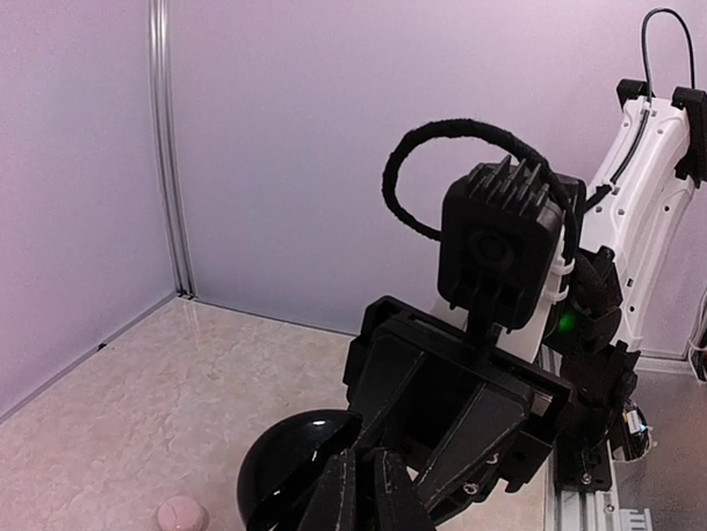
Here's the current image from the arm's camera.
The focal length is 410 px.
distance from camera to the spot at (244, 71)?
approximately 64.6 centimetres
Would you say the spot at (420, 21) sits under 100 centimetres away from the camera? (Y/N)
Y
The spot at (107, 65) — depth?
approximately 57.6 centimetres
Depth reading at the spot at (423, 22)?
approximately 52.2 centimetres
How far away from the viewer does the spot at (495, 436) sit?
approximately 12.3 centimetres
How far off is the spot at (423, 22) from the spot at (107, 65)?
approximately 53.9 centimetres
